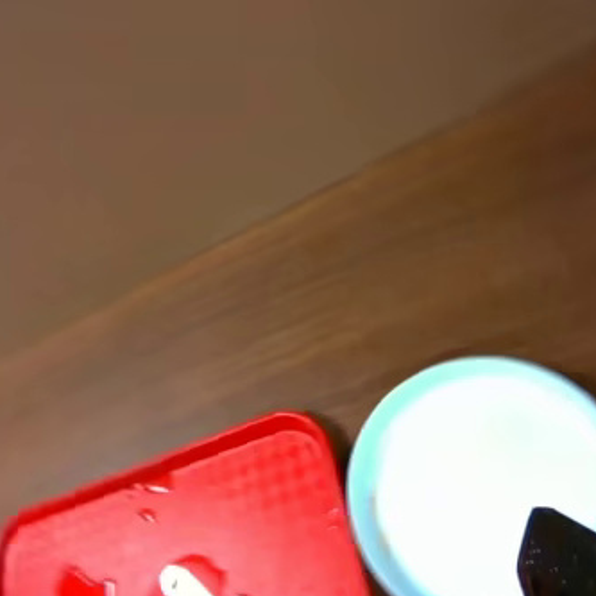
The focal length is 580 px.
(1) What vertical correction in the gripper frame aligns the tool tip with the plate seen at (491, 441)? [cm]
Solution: Down 18.2 cm.
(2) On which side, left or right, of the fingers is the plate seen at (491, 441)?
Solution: Right.
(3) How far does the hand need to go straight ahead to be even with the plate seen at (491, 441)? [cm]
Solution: Approx. 27.4 cm.
